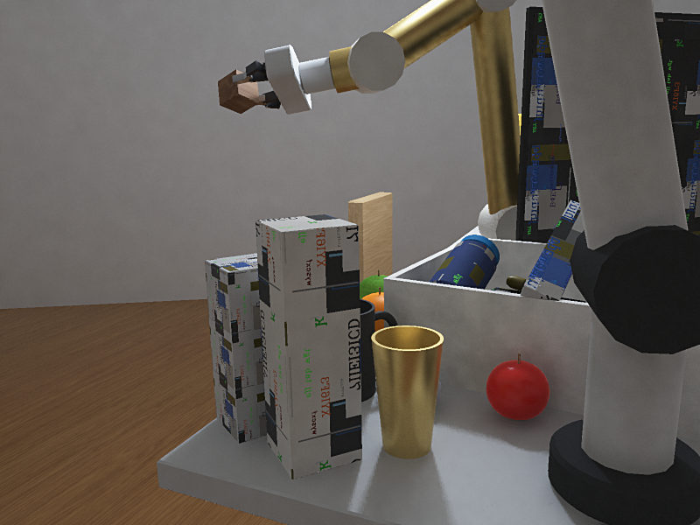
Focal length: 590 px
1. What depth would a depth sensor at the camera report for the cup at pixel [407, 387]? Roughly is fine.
It's roughly 52 centimetres from the lens.
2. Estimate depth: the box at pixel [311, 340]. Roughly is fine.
That's 50 centimetres.
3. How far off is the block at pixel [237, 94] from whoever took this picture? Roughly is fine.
It's about 104 centimetres away.
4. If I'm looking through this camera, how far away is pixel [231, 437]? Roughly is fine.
Depth: 59 centimetres.
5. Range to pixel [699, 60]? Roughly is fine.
That's 98 centimetres.
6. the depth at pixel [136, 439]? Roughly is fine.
It's 235 centimetres away.
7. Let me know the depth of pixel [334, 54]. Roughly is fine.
I'd estimate 103 centimetres.
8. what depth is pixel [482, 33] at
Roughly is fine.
109 centimetres, roughly.
